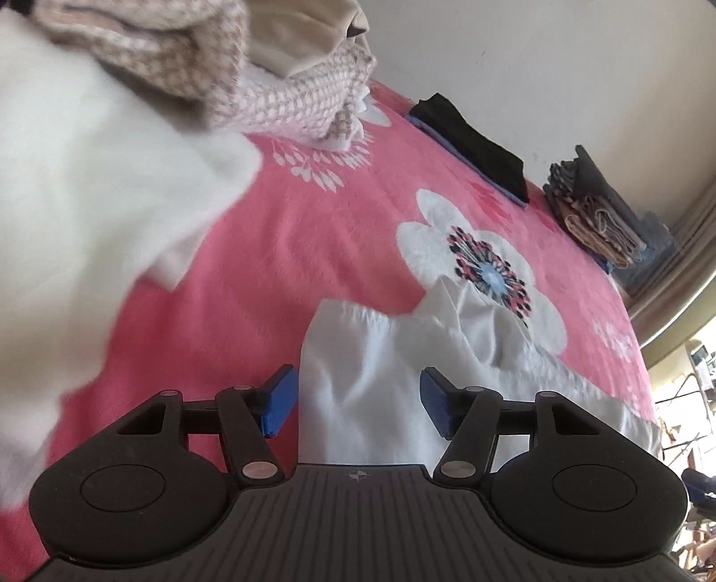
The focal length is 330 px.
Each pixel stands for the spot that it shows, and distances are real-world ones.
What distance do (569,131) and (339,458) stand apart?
1.65m

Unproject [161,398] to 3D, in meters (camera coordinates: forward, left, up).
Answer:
(0.085, 0.059, -0.031)

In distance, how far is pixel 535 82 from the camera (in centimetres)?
109.8

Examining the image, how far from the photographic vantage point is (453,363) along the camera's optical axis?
0.20 metres

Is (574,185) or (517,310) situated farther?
(574,185)

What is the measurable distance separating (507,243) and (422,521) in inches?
17.30

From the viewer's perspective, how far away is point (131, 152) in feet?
0.47

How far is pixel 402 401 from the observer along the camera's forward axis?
0.17m

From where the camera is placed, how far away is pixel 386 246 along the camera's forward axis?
281mm

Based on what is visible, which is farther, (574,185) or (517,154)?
(517,154)

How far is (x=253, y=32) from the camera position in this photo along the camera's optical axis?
0.21 metres

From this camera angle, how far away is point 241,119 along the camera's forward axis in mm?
194

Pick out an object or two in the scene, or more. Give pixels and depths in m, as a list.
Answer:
- white garment (381, 384): 0.177 m

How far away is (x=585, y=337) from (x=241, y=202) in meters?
0.43

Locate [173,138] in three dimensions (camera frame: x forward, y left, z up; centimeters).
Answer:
(17.3, 11.7, 9.9)

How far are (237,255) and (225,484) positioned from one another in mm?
167

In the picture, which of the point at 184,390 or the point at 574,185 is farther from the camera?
the point at 574,185

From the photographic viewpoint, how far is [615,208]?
1.756 ft
